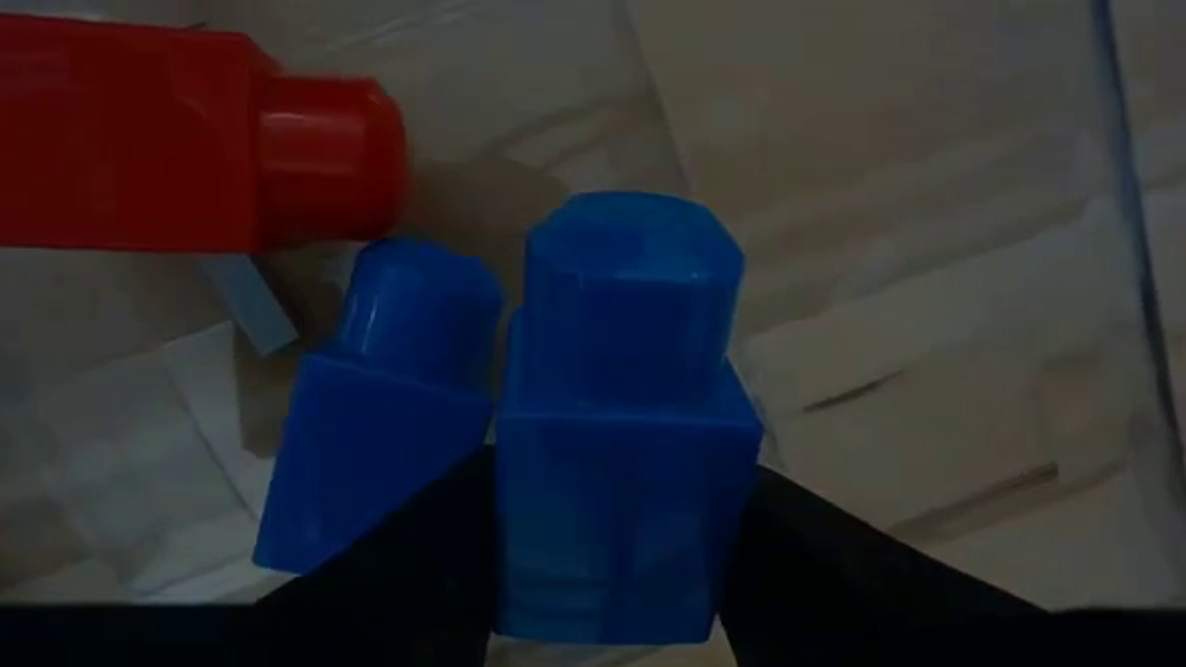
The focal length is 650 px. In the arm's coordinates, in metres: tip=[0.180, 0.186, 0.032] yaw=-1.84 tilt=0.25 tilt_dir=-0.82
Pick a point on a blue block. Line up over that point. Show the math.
Blue block: at (618, 475)
Going straight down, the gripper lands at: (609, 479)
Offset right in the image: about -0.006 m
Offset up in the image: about 0.010 m
Image right, in the arm's axes = (cos(yaw), sin(yaw)) = (cos(-1.84), sin(-1.84)) = (-0.266, -0.964)
Image up, in the arm's axes = (-sin(yaw), cos(yaw)) = (0.964, -0.266)
Move = offset right * image right + offset up * image up = -0.006 * (-0.266, -0.964) + 0.010 * (0.964, -0.266) = (0.011, 0.003) m
New position = tip + move = (0.180, 0.186) + (0.011, 0.003) = (0.191, 0.189) m
Length of the move = sqrt(0.011^2 + 0.003^2) = 0.011 m
Lined up to begin with (within 0.02 m)? 0.011 < 0.02, so yes
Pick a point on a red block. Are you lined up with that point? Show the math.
Red block: at (165, 133)
Going straight down, the gripper lands at: (609, 479)
Offset right in the image: about -0.066 m
Offset up in the image: about 0.054 m
Image right, in the arm's axes = (cos(yaw), sin(yaw)) = (cos(-1.84), sin(-1.84)) = (-0.266, -0.964)
Image up, in the arm's axes = (-sin(yaw), cos(yaw)) = (0.964, -0.266)
Move = offset right * image right + offset up * image up = -0.066 * (-0.266, -0.964) + 0.054 * (0.964, -0.266) = (0.070, 0.049) m
New position = tip + move = (0.180, 0.186) + (0.070, 0.049) = (0.250, 0.235) m
Length of the move = sqrt(0.070^2 + 0.049^2) = 0.085 m
Lined up (within 0.02 m)? 0.085 >= 0.02, so no
